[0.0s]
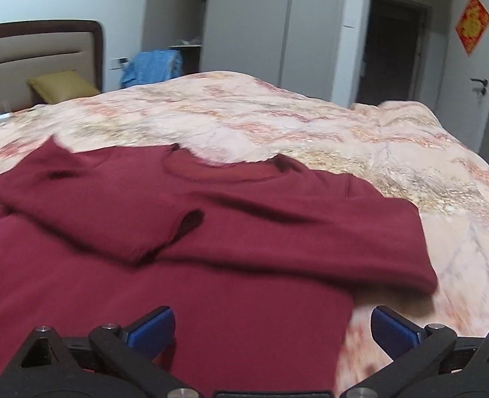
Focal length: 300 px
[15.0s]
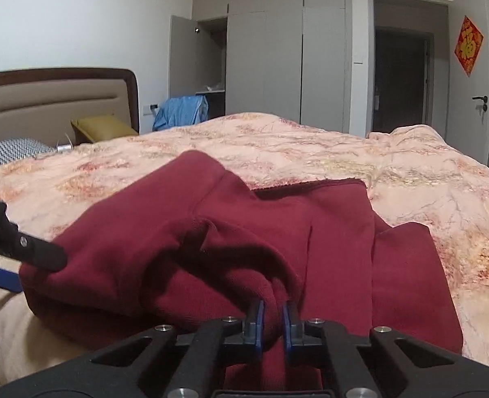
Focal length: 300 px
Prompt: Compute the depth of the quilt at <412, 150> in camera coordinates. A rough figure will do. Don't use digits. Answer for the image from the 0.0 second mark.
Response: Fifty-five centimetres

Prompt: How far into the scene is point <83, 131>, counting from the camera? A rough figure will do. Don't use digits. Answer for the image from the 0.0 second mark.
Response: Fifty-nine centimetres

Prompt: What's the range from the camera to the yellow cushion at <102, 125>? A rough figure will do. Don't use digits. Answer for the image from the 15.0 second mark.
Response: One hundred eighty-five centimetres

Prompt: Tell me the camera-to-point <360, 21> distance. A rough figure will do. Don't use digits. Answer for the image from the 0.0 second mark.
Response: Two hundred twenty-six centimetres

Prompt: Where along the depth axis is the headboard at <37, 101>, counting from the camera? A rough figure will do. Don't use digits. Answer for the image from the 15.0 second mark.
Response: One hundred fifty centimetres

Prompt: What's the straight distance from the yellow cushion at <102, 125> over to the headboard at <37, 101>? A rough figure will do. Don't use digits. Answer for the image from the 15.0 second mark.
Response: Fifty centimetres

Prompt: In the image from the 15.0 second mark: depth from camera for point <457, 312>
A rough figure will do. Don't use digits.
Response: Seventeen centimetres

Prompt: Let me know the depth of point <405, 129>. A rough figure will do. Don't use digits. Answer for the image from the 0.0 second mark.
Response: Seventy-four centimetres

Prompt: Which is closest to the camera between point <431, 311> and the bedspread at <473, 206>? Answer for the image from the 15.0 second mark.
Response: Point <431, 311>

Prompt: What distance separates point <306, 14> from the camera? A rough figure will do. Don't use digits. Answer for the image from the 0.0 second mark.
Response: Two hundred thirty-seven centimetres

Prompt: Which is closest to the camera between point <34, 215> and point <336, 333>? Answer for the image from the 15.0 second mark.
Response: Point <336, 333>

